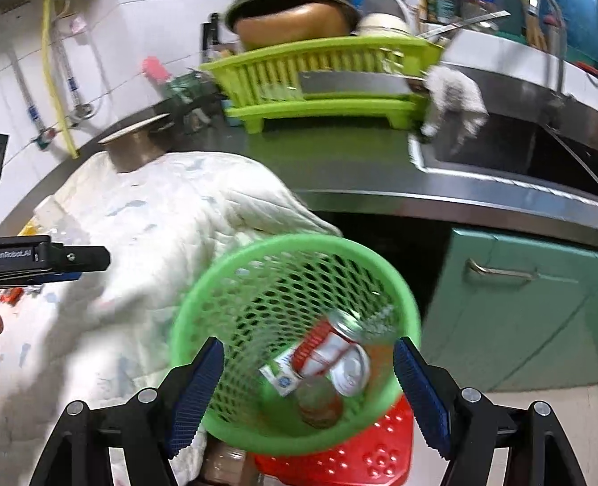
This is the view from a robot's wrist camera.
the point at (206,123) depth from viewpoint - 27.3in
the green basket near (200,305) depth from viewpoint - 12.9in
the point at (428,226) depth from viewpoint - 13.8in
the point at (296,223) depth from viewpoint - 14.7in
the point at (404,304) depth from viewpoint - 10.4in
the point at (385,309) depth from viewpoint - 12.1in
